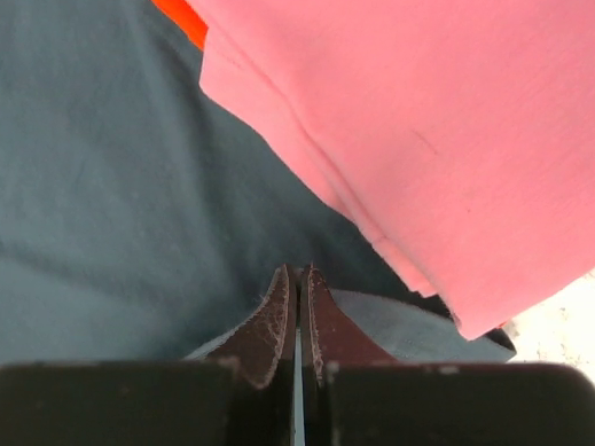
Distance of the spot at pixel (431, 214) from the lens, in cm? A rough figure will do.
Around 14 cm
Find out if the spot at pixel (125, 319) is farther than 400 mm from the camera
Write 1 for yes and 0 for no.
0
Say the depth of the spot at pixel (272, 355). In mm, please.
Around 80 mm
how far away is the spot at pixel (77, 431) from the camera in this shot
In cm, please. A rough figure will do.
Around 3 cm
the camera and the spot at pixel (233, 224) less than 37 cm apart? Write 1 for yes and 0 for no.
1
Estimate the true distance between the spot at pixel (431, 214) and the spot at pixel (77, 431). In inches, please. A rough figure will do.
Around 5 in
